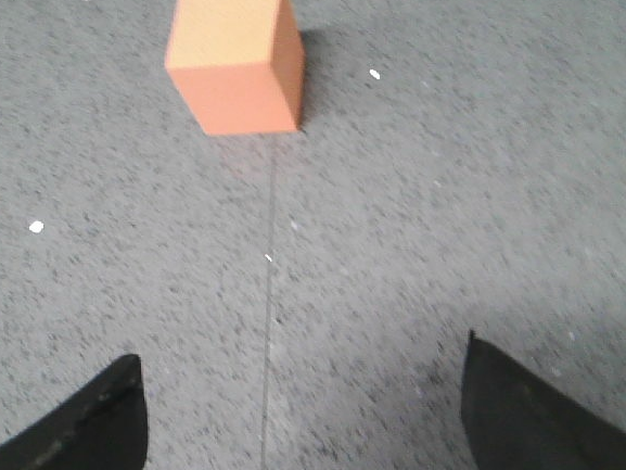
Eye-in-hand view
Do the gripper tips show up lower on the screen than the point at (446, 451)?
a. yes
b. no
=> b
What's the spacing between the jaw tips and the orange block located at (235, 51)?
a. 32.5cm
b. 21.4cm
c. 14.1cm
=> b
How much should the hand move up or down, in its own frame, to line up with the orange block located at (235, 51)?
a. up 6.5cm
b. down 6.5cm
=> a
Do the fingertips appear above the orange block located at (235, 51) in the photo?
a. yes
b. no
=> b
